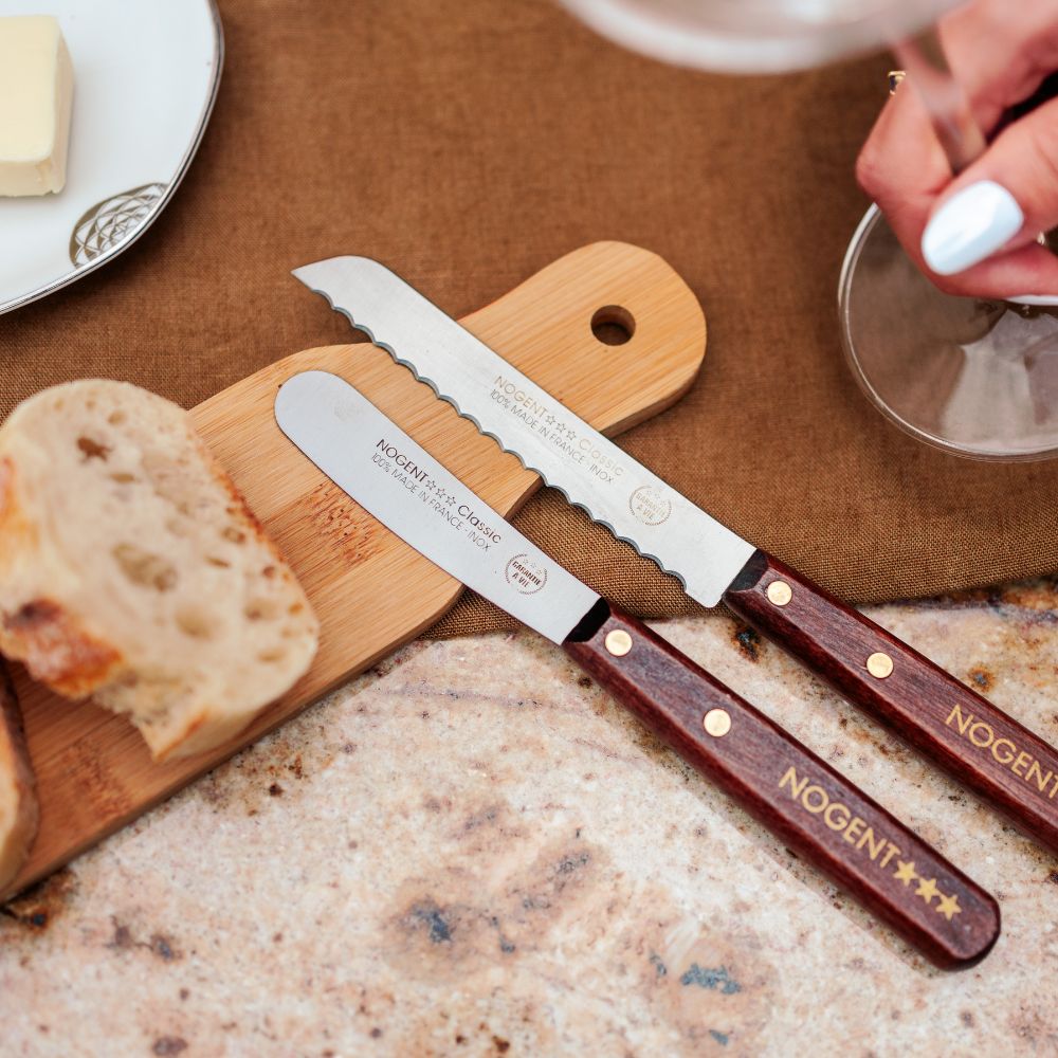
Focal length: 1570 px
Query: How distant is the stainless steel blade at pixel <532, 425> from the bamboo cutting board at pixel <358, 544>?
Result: 4.8 centimeters
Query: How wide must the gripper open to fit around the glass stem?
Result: 0.7 centimeters
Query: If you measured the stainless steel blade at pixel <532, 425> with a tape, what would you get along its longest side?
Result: 12.0 centimeters
